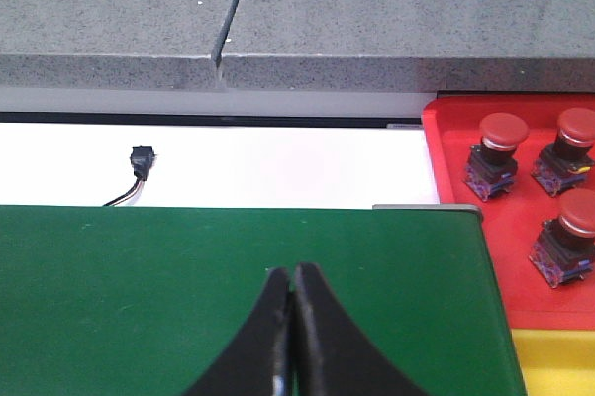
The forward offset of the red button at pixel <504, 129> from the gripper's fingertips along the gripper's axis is 292 millimeters.
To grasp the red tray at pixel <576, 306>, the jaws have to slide right.
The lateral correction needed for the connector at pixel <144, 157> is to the left.
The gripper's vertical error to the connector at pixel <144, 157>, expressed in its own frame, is 88 millimeters down.
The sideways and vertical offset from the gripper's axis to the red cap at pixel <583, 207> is 200 millimeters right and 72 millimeters down.
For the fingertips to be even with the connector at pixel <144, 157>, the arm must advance 364 millimeters.
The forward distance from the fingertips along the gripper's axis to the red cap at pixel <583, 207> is 216 millimeters.
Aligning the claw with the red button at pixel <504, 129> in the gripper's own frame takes 171 millimeters right and 37 millimeters down.
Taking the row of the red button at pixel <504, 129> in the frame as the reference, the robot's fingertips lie below it.
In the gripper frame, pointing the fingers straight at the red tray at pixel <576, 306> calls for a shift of 213 millimeters right and 155 millimeters down.
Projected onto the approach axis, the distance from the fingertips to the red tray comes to 216 millimeters.
